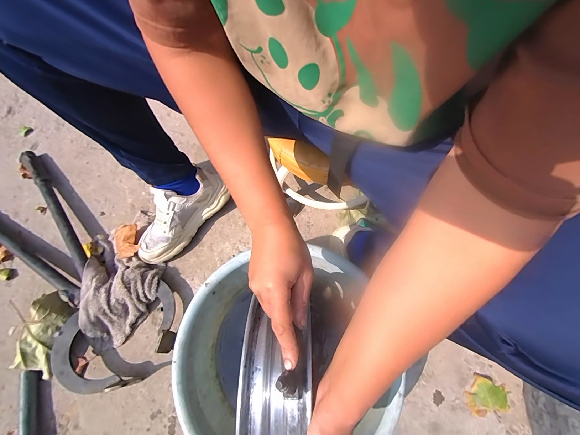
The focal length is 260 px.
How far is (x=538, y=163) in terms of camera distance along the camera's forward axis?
150 millimetres

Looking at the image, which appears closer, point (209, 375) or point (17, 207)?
point (209, 375)

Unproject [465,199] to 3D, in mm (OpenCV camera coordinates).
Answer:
(133, -14, 198)

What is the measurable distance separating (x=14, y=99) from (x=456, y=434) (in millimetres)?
1427

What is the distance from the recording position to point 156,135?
0.493 m

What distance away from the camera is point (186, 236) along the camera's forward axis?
24.00 inches

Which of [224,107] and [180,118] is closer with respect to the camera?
[224,107]

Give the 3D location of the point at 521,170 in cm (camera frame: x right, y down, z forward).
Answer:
(13.9, -2.8, 15.7)

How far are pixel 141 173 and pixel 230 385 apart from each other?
0.446 meters

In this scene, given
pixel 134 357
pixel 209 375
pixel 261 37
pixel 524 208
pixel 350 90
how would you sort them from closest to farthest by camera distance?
pixel 524 208 → pixel 261 37 → pixel 350 90 → pixel 209 375 → pixel 134 357

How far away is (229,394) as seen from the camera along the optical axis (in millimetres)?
482

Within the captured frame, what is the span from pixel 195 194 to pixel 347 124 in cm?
41.2

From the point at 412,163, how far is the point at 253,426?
34.3 centimetres

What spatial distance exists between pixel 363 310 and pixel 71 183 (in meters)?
0.805

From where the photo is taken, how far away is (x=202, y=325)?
18.57 inches

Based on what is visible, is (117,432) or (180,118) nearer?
(117,432)

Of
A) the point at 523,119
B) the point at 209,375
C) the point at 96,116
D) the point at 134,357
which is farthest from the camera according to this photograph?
the point at 134,357

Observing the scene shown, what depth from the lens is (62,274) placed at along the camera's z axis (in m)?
0.605

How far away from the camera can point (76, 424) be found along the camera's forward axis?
0.494 metres

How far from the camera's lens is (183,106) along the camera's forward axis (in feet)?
0.916

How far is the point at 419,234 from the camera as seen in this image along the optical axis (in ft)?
0.762

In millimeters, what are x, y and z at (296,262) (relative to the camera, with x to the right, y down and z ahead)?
(6, 49, 280)

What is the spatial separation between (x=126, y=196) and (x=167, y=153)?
264mm
